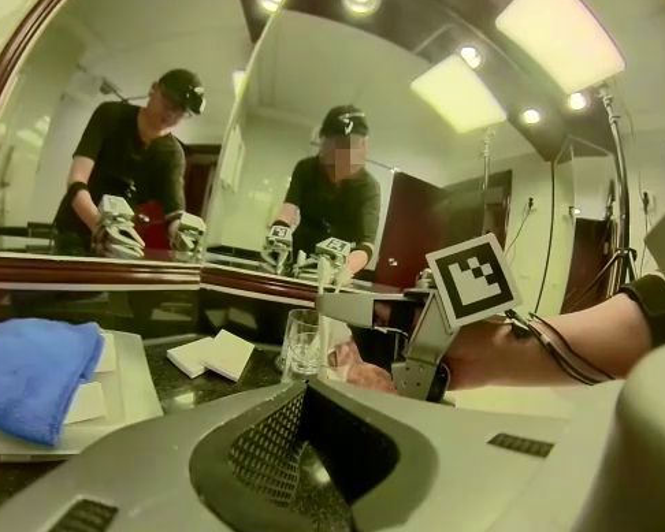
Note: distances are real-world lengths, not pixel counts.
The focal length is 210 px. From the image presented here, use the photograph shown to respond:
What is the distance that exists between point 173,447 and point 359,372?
0.315 meters

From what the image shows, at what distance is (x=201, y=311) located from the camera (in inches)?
12.49

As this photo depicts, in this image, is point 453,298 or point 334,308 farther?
point 334,308

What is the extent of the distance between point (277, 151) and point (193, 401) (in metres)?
1.889

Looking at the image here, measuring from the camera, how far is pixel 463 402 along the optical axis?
298 mm

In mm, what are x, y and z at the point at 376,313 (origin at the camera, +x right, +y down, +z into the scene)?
(45, 47, 202)

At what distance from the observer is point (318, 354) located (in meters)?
0.309

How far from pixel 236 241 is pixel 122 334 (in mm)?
1553

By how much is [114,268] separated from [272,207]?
5.154ft

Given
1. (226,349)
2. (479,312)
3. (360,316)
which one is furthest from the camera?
(226,349)

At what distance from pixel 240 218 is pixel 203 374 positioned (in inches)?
62.35

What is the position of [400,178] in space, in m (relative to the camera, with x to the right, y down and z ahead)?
(0.671, -0.852, 1.932)

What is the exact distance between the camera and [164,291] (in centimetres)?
26.0

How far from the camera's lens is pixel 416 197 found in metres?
1.988

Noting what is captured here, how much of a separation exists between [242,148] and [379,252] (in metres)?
1.422

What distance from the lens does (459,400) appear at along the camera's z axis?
1.005 feet

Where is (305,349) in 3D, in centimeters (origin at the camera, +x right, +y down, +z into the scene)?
(-3.9, 12.7, 29.8)

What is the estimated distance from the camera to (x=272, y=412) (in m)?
0.069

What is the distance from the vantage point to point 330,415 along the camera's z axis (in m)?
0.078

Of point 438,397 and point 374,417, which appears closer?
point 374,417

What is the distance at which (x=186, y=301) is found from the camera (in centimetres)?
29.4

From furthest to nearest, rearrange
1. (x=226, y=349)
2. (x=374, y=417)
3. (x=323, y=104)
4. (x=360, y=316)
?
(x=323, y=104)
(x=226, y=349)
(x=360, y=316)
(x=374, y=417)

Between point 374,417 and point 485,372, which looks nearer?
point 374,417
